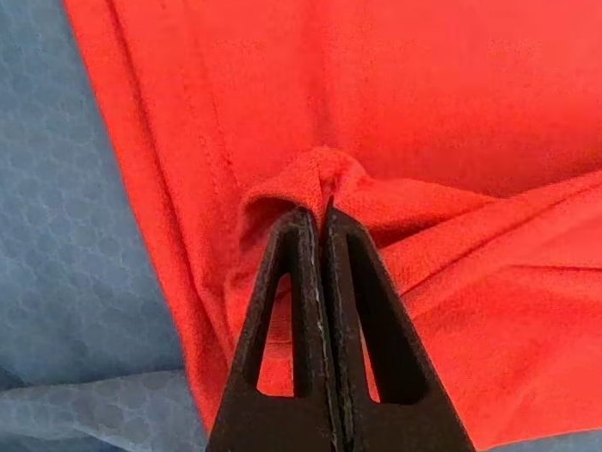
Query: From the camera, how far is the fabric at (575, 58)? (Unit: centimeters)
Result: Around 18.7 cm.
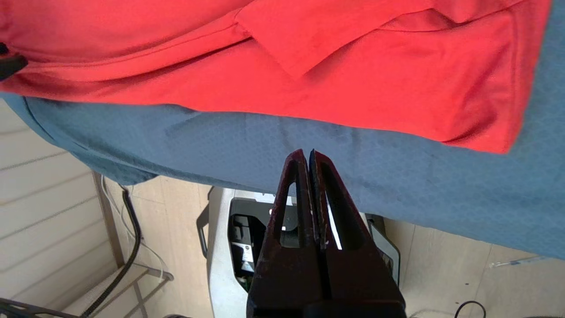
Query: From the camera, how far is the sheet at (265, 141)? (Unit: centimeters)
Result: Around 28.9 cm.
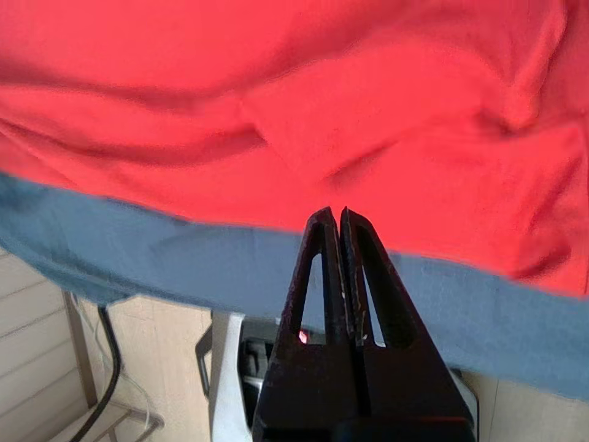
Query: From the camera, how far is the red cloth at (278, 92)? (Unit: centimeters)
Result: Around 22.7 cm.
